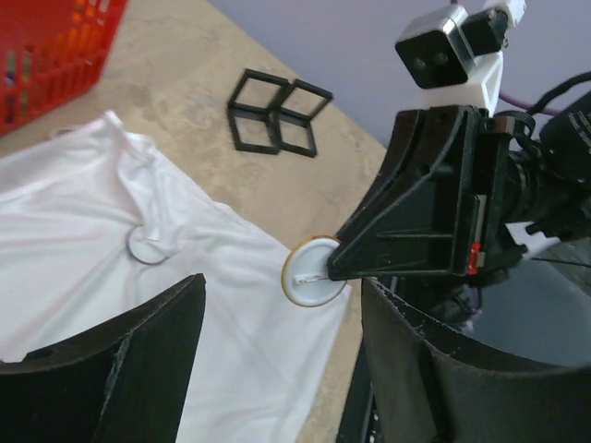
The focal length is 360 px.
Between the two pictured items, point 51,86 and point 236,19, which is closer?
point 51,86

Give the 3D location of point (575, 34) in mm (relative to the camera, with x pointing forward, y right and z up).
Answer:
(523, 402, 278)

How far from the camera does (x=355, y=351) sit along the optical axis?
17.23 inches

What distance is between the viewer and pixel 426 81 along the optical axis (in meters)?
0.242

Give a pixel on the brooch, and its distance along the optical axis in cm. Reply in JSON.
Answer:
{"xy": [314, 273], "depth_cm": 19.9}

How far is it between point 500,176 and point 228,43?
0.532 m

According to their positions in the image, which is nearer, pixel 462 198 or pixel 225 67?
pixel 462 198

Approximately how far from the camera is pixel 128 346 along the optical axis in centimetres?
8.1

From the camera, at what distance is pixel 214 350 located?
1.139ft

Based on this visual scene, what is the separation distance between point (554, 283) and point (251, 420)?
772 mm

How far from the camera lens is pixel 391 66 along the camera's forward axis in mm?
645

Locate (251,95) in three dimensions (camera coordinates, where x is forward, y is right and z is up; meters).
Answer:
(0.564, -0.078, 0.202)

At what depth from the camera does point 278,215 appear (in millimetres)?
476

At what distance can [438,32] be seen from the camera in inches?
8.23

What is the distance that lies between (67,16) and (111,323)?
1.033 feet

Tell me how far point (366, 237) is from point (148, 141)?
312 mm

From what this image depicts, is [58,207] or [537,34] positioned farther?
[537,34]

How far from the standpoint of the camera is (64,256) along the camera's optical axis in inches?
12.43

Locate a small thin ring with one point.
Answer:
[149, 245]
